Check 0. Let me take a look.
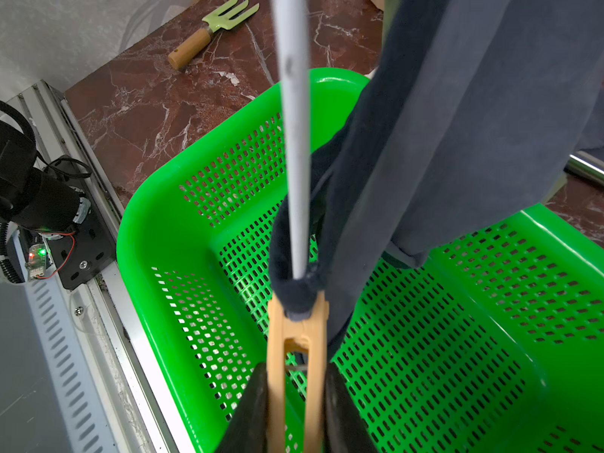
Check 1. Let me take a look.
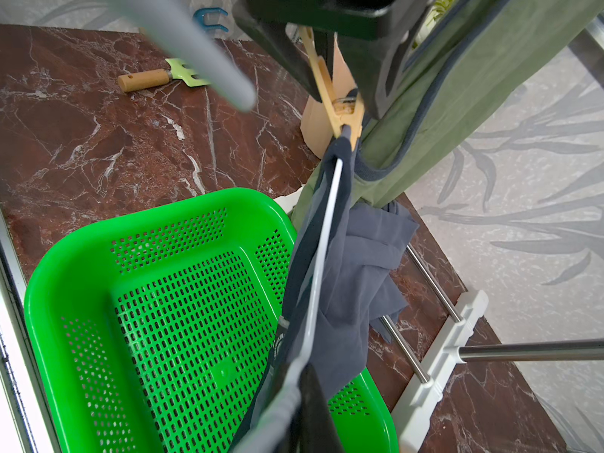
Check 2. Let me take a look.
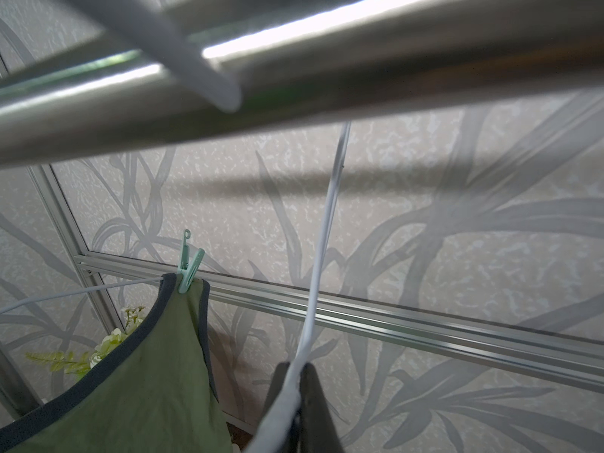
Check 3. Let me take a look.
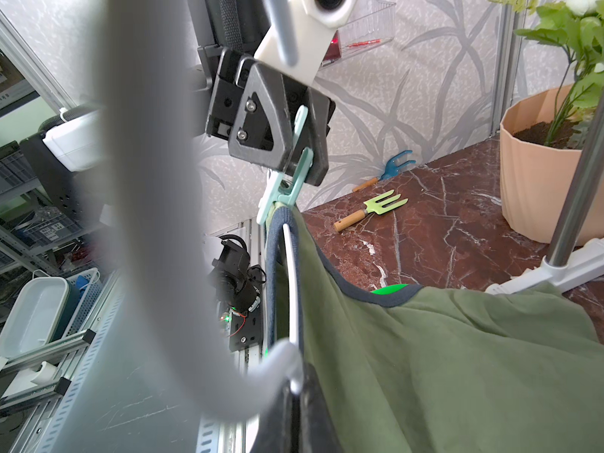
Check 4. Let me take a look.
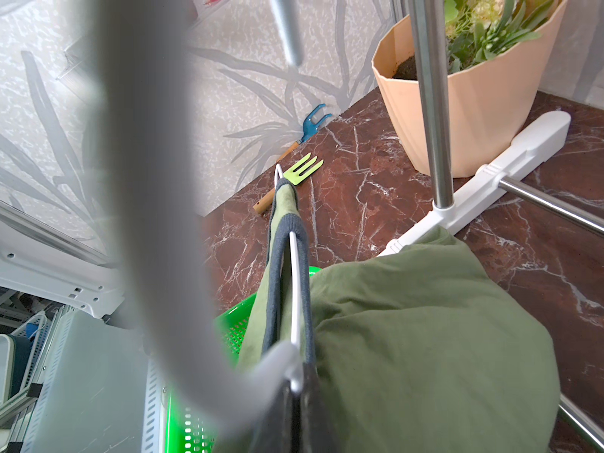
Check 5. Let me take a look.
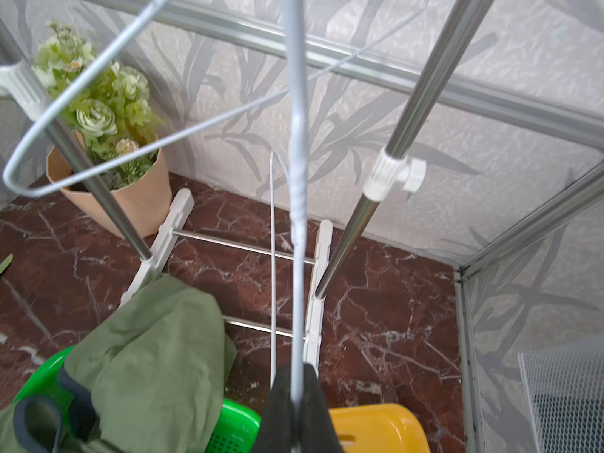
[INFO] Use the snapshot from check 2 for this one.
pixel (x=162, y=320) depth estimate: 0.299 meters
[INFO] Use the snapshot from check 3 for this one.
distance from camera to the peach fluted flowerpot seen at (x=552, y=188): 0.375 meters
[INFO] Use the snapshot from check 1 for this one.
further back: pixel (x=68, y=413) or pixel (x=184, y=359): pixel (x=184, y=359)
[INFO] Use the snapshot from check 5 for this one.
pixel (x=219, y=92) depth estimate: 0.530 meters
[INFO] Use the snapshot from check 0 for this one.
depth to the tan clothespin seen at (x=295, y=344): 0.086 meters
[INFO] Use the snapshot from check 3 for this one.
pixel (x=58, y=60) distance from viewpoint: 0.533 meters
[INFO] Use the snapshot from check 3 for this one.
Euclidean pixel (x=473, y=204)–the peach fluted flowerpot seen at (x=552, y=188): 0.192 meters
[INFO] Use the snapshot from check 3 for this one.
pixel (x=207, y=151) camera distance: 0.689 meters
